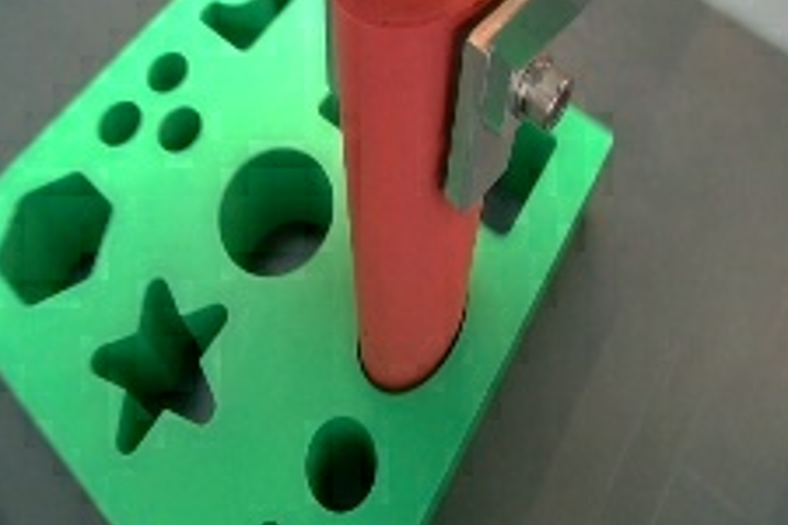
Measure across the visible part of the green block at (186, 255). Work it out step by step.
True span ≈ 23.5 cm
Opposite edges: (26, 153), (472, 436)
Span in pixels = √((472 − 26)² + (436 − 153)²) = 528 px
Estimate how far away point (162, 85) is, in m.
0.29
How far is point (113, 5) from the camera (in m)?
0.38
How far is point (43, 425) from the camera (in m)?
0.21
